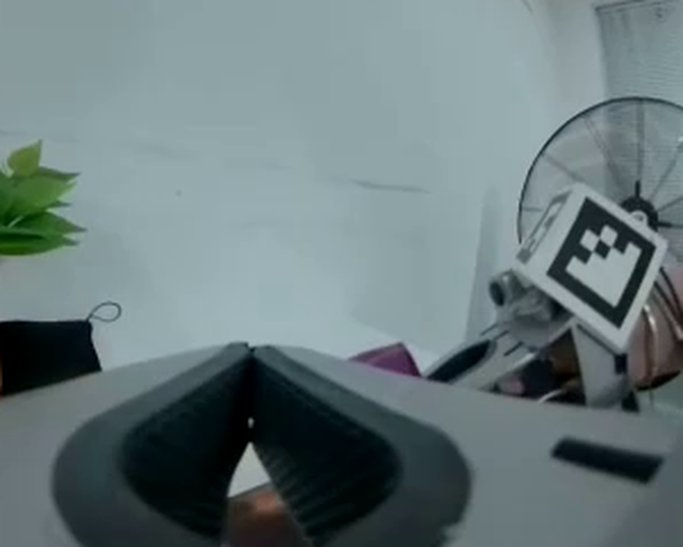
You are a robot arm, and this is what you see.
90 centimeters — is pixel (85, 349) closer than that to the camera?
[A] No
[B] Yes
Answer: B
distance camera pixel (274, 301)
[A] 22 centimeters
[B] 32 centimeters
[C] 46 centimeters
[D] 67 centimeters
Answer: D
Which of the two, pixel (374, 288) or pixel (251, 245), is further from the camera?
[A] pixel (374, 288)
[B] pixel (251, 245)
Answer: A
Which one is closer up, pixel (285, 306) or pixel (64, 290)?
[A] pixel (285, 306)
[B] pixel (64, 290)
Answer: B
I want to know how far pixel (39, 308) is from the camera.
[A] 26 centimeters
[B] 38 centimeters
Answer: B
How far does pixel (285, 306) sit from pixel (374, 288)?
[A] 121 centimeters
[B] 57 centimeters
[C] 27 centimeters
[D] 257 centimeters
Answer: C
